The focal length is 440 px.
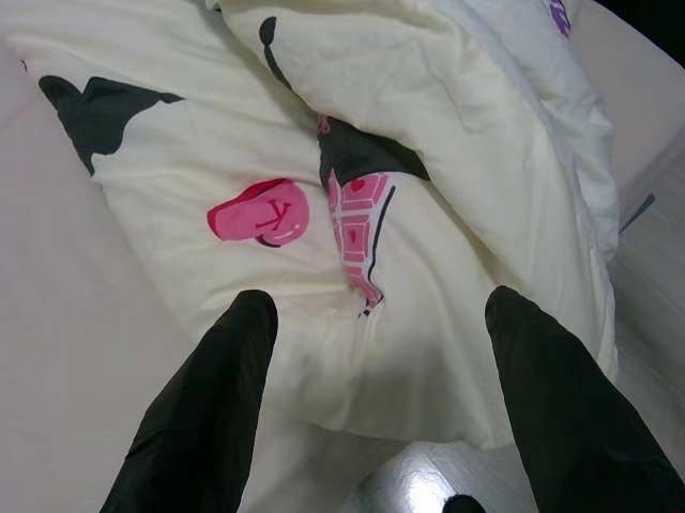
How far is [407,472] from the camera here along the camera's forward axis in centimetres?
67.3

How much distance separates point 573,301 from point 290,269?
0.152m

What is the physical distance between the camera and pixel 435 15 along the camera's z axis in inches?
8.52

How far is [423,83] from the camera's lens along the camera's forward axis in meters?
0.216

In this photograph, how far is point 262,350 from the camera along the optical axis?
0.095 metres

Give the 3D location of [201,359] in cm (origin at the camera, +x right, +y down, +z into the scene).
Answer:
(-2.5, 1.8, 7.7)

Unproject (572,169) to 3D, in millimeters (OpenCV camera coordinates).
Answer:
(118, -46, 224)

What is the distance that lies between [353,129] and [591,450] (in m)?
0.214

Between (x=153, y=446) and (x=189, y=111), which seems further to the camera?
(x=189, y=111)

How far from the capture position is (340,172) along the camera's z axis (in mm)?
254

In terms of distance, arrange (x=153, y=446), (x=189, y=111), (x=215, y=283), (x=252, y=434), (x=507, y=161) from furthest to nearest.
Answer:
(x=189, y=111), (x=215, y=283), (x=507, y=161), (x=252, y=434), (x=153, y=446)

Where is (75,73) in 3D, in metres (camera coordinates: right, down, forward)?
(-0.230, -0.158, 0.372)

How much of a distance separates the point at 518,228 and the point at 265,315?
5.60 inches

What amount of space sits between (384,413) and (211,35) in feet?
1.165

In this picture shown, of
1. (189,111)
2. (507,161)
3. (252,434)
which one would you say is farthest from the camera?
(189,111)

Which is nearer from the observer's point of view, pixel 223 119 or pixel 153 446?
pixel 153 446

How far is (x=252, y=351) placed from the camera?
0.285 feet

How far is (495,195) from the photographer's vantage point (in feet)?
0.658

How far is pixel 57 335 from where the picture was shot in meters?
0.317

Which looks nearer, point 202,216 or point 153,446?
point 153,446

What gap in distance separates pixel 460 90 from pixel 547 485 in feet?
0.605

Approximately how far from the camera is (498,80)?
0.210 meters
